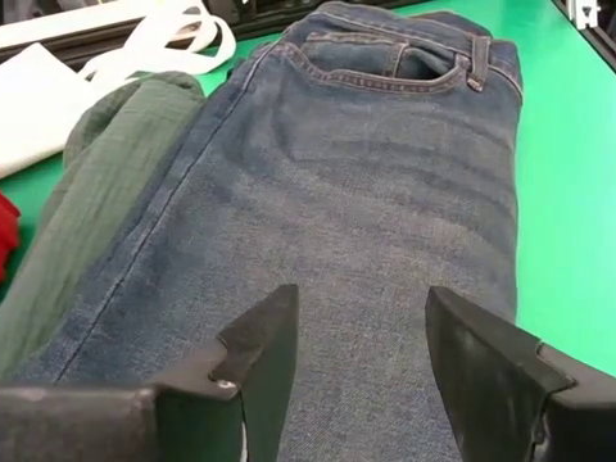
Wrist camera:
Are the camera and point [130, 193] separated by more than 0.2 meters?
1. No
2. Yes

2.

